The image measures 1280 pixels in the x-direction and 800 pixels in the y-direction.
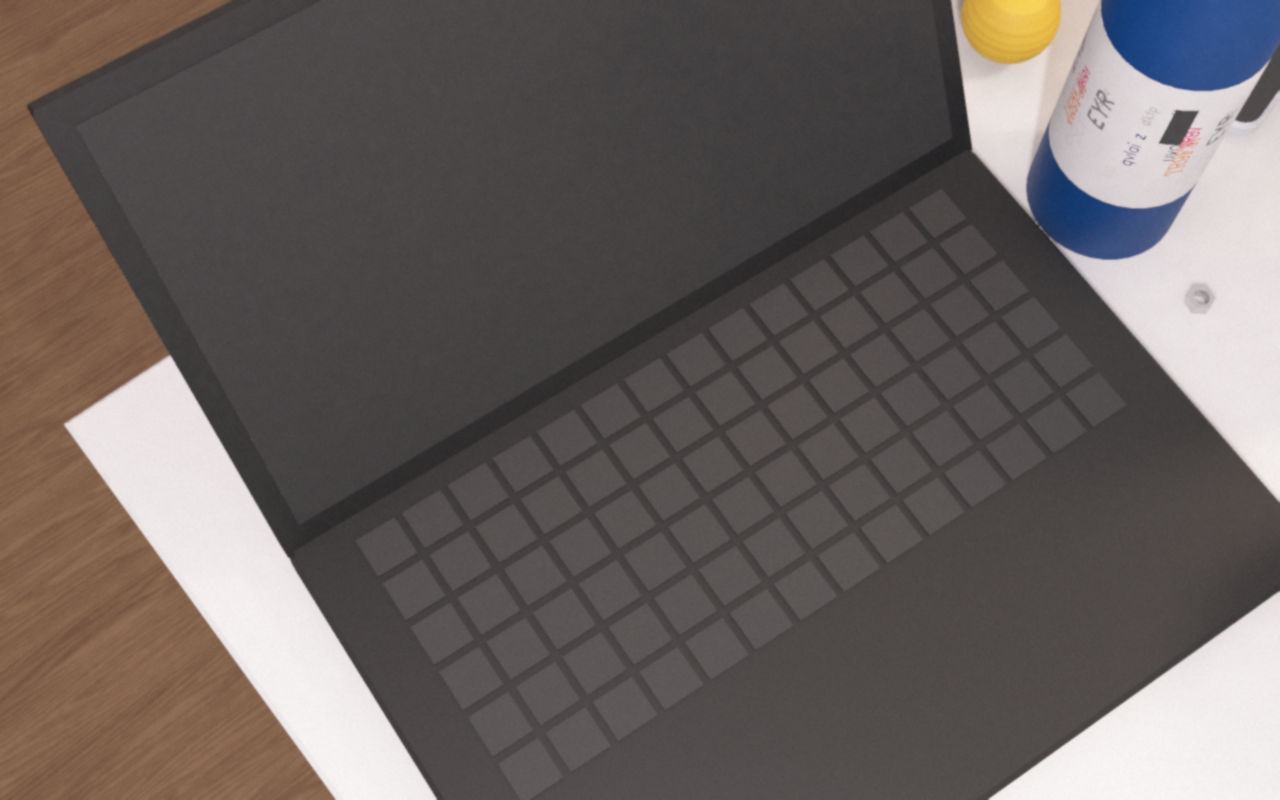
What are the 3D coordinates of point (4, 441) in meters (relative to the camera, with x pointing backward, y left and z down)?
(-1.371, 0.508, 0.033)

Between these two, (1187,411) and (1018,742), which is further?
(1187,411)

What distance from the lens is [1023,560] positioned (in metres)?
0.608

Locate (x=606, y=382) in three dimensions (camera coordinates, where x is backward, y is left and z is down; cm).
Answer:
(-63.5, 1.2, -0.6)

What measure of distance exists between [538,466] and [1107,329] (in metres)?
0.221

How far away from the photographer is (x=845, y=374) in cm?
63.6

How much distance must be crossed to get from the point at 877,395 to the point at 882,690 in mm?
111

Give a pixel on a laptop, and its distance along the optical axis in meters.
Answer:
(664,389), 0.633 meters

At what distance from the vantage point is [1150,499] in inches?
24.36

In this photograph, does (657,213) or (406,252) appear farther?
(657,213)

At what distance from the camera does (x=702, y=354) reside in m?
0.639

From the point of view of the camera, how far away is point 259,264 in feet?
1.776

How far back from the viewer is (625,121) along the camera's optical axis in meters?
0.586

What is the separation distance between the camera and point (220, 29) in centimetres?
49.7

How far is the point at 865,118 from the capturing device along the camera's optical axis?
2.107 feet

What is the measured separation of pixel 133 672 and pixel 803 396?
2.702 ft

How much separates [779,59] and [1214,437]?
0.211 metres

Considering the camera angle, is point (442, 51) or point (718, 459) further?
point (718, 459)
